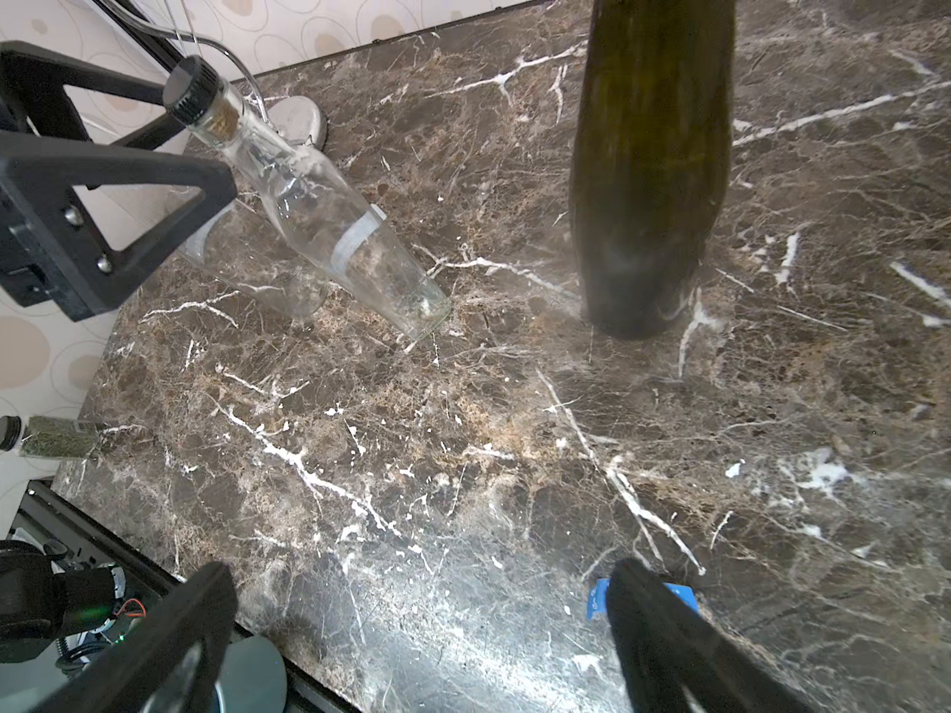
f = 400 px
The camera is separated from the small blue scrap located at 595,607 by 285 millimetres.
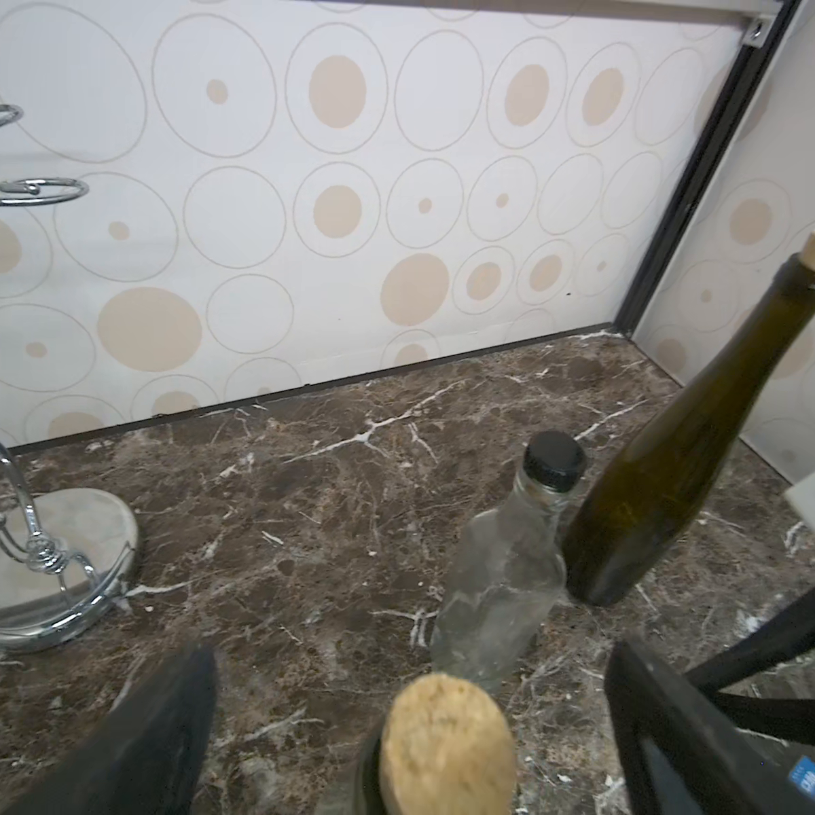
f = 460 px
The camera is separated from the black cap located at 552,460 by 214 millimetres.
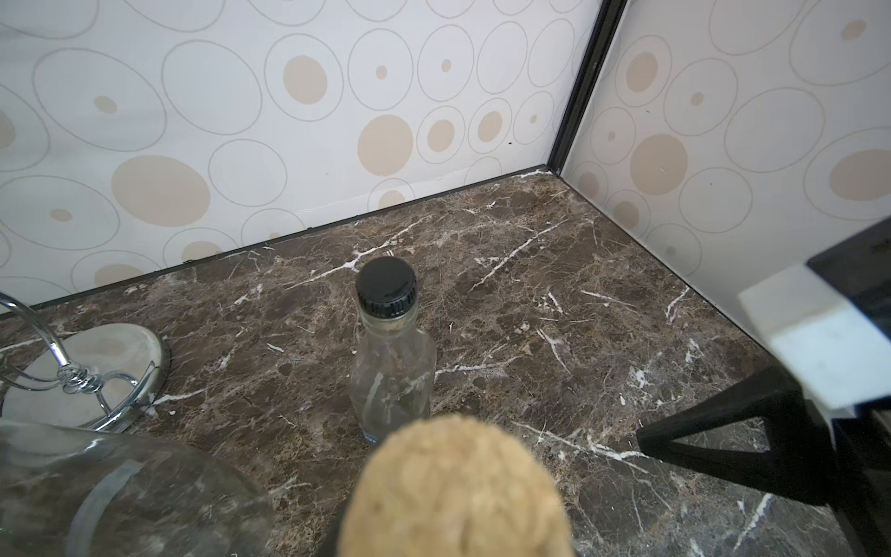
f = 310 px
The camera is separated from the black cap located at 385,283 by 145 millimetres.
